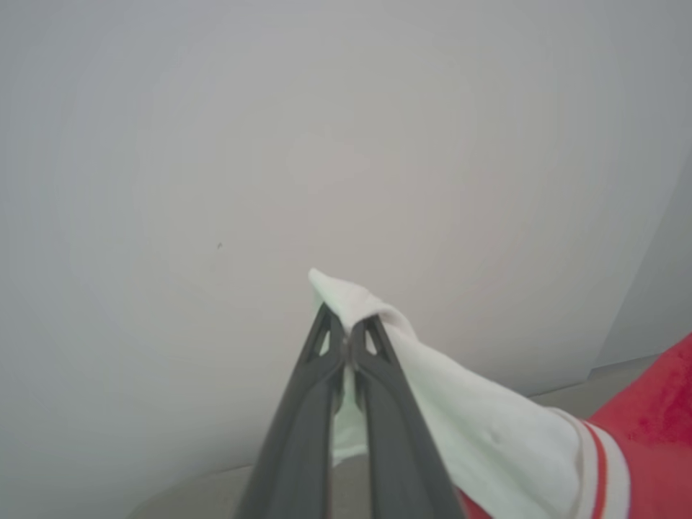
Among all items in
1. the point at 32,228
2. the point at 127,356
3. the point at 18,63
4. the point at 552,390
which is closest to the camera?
the point at 18,63

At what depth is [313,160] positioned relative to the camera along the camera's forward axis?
0.422m

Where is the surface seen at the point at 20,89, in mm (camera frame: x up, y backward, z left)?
(169, -336, 323)

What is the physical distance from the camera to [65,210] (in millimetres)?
405

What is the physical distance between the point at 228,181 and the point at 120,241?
0.510 ft

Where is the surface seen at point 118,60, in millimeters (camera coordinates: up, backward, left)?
(196, -339, 224)

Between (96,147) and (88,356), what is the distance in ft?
0.962

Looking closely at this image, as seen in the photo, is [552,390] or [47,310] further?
[552,390]

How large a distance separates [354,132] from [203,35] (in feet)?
0.597

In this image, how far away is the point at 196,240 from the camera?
449 mm

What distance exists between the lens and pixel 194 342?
0.526 metres

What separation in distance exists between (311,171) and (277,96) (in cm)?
9.1

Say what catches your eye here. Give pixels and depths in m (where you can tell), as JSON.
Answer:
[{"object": "bare pale wall", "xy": [181, 179], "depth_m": 0.409}, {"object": "white sleeve", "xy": [470, 419]}]

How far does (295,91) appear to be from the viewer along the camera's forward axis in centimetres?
38.2

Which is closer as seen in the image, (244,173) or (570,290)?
(244,173)

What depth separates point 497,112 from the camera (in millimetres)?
431

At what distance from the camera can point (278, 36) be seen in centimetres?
35.3

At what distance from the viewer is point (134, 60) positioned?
1.119 ft
